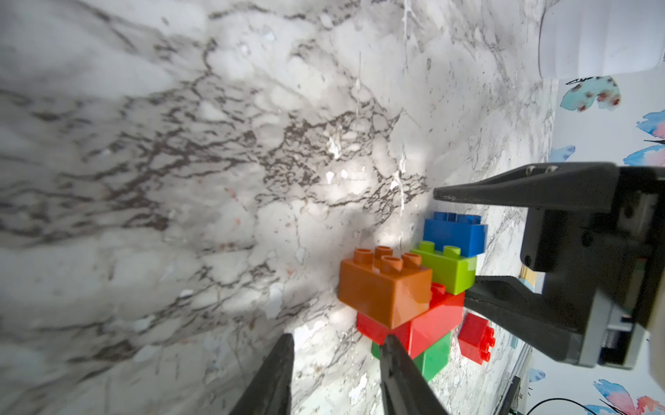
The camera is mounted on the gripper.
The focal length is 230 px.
### Determine whether the surface at 203,245 is located at a distance greater than 100mm from the camera.
A) No
B) Yes
A)

### Estimate the distance that separates the surface at 149,249 and the surface at 203,245. Use millimetres.
14mm

### how far the surface at 537,18 from the surface at 117,119
A) 472mm
B) 253mm
A)

### Say which is nearer to the lens: the surface at 537,18 or the surface at 227,58.
A) the surface at 227,58
B) the surface at 537,18
A)

### Depth-wise, which is further back, the surface at 149,249 or the surface at 324,342?
A) the surface at 149,249
B) the surface at 324,342
B)

### Give the depth of the surface at 117,119 relative to the camera.
A) 15mm
B) 30mm
C) 120mm
D) 60mm
D)

### How far is the surface at 157,26 from where the picture was taken?
A) 63mm
B) 136mm
A)

